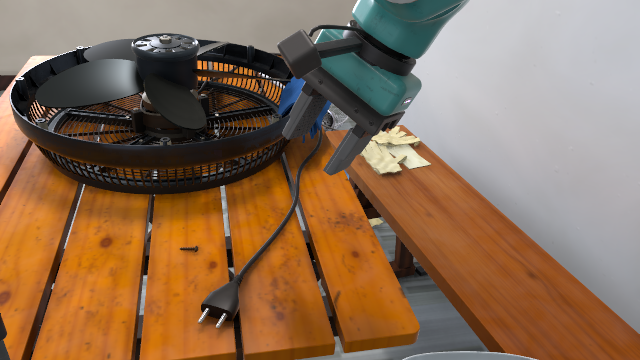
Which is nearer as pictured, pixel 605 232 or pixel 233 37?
pixel 605 232

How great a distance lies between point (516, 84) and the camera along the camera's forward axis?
3.984 ft

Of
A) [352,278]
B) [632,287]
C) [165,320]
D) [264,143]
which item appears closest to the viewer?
[165,320]

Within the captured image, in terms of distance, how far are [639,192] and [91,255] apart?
0.983 metres

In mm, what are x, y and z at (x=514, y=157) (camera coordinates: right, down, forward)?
(490, -57, 1304)

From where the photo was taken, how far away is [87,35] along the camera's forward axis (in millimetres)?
2650

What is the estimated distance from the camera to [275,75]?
0.964 meters

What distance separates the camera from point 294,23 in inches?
111.91

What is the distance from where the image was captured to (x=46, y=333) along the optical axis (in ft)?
1.636

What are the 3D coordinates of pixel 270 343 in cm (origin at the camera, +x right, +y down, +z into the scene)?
(-4.8, 16.0, 50.7)

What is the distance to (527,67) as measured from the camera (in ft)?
3.827

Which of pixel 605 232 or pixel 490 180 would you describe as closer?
pixel 605 232

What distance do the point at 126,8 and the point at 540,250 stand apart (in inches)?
91.82

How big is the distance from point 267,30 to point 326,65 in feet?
8.180

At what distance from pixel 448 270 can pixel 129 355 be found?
2.290 ft

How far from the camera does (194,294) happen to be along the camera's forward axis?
0.556 metres

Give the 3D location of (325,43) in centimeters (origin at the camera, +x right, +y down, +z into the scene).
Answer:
(0.4, -10.7, 40.8)

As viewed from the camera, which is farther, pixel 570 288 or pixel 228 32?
pixel 228 32

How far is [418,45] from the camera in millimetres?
428

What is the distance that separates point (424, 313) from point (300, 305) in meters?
1.079

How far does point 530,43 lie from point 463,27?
22.2 cm

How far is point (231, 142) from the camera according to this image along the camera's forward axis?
2.232ft

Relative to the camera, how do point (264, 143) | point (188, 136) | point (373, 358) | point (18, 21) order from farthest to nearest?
point (18, 21) > point (373, 358) > point (188, 136) > point (264, 143)
